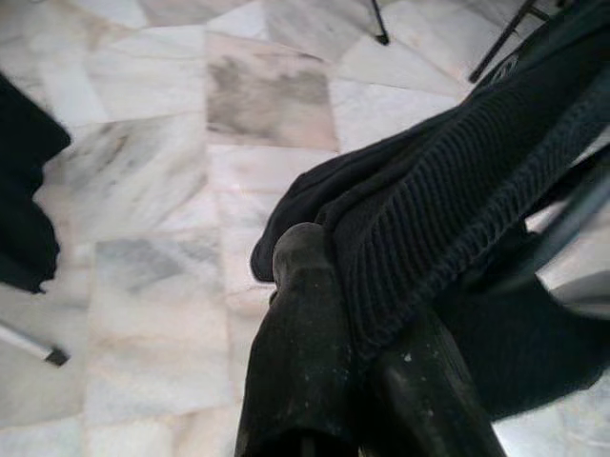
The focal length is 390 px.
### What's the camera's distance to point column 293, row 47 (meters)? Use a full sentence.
Point column 293, row 47 has a depth from the camera of 1.065 m.

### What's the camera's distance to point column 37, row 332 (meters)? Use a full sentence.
Point column 37, row 332 has a depth from the camera of 0.763 m.

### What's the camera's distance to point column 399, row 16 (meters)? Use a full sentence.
Point column 399, row 16 has a depth from the camera of 1.126 m.

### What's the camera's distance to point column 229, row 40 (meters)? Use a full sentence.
Point column 229, row 40 has a depth from the camera of 1.069 m.

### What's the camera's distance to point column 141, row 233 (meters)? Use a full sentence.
Point column 141, row 233 has a depth from the camera of 0.845 m.

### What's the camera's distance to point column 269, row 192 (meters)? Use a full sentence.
Point column 269, row 192 has a depth from the camera of 0.889 m.

